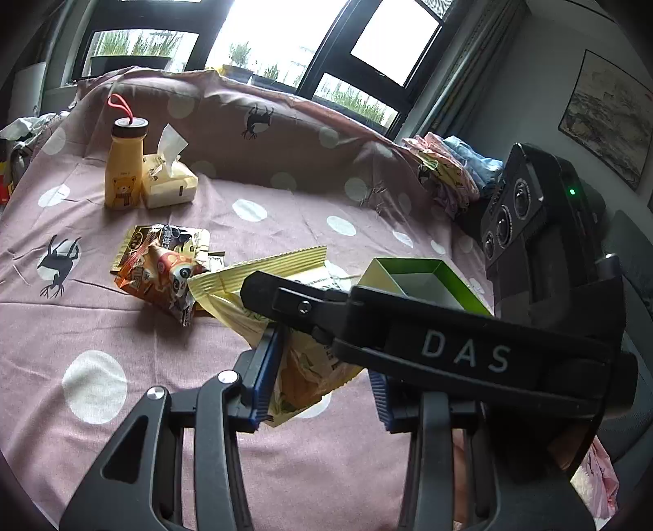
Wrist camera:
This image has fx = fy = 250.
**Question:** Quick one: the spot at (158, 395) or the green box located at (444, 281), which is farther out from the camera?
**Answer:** the green box located at (444, 281)

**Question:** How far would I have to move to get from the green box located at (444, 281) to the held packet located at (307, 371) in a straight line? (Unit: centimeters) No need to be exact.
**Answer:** 41 cm

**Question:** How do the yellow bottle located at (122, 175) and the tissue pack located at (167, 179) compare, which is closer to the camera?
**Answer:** the yellow bottle

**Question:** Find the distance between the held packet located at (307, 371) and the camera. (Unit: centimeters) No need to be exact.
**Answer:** 11 cm

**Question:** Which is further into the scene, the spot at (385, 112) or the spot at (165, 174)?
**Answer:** the spot at (385, 112)

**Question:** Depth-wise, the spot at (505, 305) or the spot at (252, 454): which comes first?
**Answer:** the spot at (505, 305)

